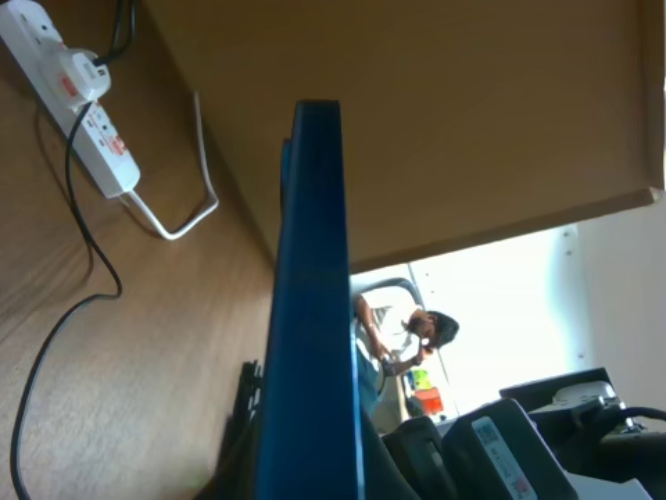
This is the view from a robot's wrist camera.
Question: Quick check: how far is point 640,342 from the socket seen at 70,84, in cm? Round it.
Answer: 370 centimetres

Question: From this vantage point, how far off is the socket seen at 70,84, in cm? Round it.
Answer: 43 centimetres

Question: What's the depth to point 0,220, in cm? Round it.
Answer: 36 centimetres

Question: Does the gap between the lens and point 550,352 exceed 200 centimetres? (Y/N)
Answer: Y

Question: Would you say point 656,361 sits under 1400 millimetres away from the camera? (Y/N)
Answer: N

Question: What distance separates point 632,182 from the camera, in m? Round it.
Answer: 0.89 metres

